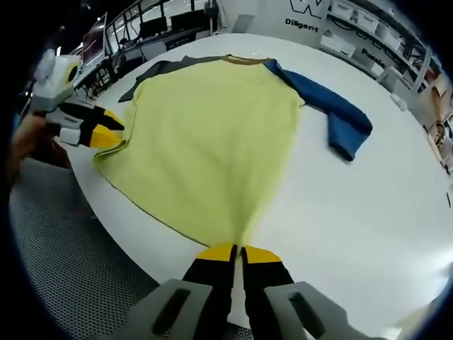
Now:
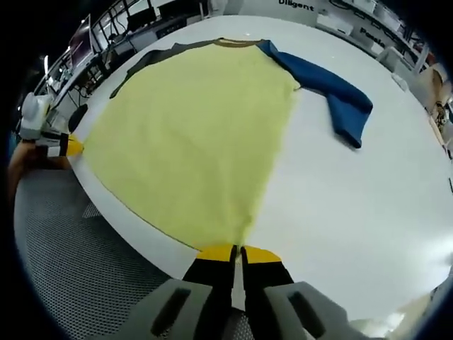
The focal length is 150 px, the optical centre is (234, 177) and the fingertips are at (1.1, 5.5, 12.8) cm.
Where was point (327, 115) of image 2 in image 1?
[327, 132]
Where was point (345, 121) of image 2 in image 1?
[343, 139]
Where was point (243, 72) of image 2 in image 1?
[250, 88]
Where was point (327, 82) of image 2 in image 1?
[330, 101]
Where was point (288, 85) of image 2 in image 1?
[294, 101]
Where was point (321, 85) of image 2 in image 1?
[324, 104]
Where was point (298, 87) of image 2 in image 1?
[302, 104]
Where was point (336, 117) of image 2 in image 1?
[336, 134]
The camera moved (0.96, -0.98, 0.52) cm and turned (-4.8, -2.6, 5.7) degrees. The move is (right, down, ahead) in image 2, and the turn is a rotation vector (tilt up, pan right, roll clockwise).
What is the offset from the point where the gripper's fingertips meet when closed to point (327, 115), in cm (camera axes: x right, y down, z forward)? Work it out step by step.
In image 1: (327, 132)
Lens distortion: too large to triangulate
Depth ≈ 17.6 cm
Right of the camera ≈ 13.7 cm
Down from the camera ≈ -9.2 cm
From the fingertips = (right, down, depth) − fingertips = (13.7, -9.2, 17.6) − (1.1, 5.5, 12.8) = (12.6, -14.7, 4.8) cm
Between the fingers? no
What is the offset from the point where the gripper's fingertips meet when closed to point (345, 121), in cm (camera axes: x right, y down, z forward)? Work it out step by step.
In image 1: (343, 139)
Lens distortion: too large to triangulate
Depth ≈ 16.9 cm
Right of the camera ≈ 16.7 cm
Down from the camera ≈ -8.5 cm
From the fingertips = (right, down, depth) − fingertips = (16.7, -8.5, 16.9) − (1.1, 5.5, 12.8) = (15.6, -14.0, 4.1) cm
Between the fingers? no
